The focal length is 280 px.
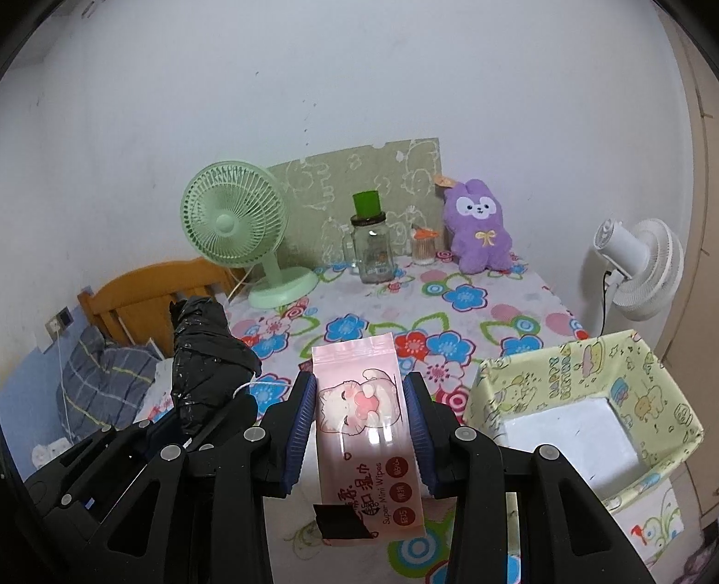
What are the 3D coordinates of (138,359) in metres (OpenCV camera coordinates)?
(-0.785, 0.226, 0.764)

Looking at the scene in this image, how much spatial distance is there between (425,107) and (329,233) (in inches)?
15.25

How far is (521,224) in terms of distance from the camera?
0.63 meters

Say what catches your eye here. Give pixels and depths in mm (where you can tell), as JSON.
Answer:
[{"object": "yellow patterned fabric box", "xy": [592, 407], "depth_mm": 216}, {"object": "white fan", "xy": [638, 263]}]

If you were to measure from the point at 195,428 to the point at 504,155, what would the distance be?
2.400ft

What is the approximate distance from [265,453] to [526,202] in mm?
752

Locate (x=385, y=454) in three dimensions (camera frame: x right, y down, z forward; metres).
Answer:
(0.010, 0.061, 0.095)

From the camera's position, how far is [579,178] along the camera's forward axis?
1.789 ft

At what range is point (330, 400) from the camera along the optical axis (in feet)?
0.36

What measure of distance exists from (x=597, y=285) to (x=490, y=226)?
53.3cm

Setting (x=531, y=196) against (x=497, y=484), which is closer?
(x=497, y=484)

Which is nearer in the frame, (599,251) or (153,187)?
(599,251)

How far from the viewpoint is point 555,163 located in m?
0.54

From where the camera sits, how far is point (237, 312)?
0.60 meters

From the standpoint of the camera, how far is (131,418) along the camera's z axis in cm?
58.7

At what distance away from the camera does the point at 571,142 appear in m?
0.51

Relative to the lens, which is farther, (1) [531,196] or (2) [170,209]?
(2) [170,209]

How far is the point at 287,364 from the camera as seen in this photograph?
41.3 centimetres
